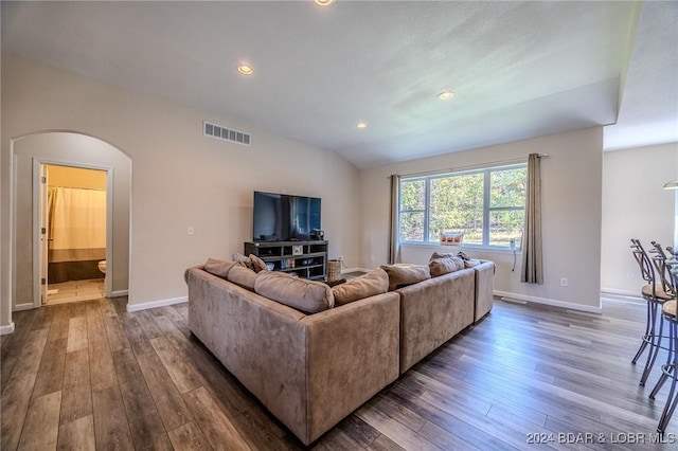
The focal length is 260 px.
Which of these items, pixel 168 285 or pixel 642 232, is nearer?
pixel 168 285

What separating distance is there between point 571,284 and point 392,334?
3619mm

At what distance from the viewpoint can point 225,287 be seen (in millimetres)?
2102

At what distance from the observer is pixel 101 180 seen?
5.37 metres

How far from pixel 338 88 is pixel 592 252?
13.7ft

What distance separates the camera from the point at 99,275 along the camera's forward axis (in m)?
5.27

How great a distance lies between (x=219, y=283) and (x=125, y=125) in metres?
2.77

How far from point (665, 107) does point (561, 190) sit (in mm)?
1308

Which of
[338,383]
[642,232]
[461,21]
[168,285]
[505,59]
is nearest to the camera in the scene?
[338,383]

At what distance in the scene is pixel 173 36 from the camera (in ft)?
7.75

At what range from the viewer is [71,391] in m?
1.85

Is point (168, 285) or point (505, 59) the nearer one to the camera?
point (505, 59)

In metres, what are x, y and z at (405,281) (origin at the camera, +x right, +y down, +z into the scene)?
(0.55, 0.46, 2.18)

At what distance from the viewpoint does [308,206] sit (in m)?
5.15

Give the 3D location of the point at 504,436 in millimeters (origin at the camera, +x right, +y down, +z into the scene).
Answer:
(947, 1208, 1492)

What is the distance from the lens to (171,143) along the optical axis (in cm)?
375

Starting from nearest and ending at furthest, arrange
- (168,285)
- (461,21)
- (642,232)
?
(461,21), (168,285), (642,232)

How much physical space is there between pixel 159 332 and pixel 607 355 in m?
4.45

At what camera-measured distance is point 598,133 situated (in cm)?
366

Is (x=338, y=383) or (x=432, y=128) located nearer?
(x=338, y=383)

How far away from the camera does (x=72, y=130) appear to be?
3.04 metres

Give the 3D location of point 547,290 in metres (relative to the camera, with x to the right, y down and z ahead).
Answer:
(3.24, 1.01, 4.06)

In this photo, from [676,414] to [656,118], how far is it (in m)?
3.54
